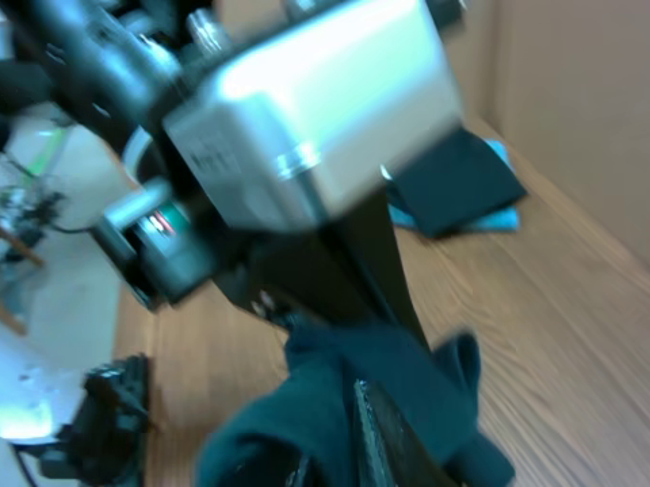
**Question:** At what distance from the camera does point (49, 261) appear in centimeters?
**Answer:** 231.1 cm

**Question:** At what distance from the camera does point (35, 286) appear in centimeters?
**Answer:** 219.3 cm

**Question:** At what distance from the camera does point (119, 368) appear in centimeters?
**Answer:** 63.2 cm

